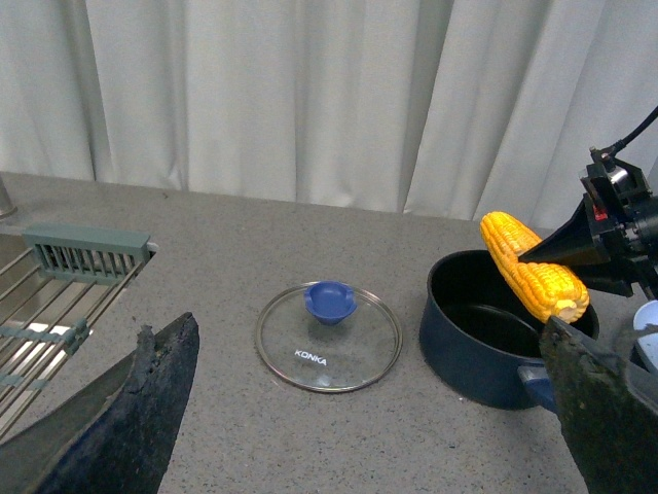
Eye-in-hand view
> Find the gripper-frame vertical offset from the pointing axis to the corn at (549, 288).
Down: 11.4 cm
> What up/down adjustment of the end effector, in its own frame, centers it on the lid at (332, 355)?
Down: 25.7 cm
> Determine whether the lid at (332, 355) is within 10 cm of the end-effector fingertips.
No
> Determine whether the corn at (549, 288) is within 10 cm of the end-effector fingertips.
No
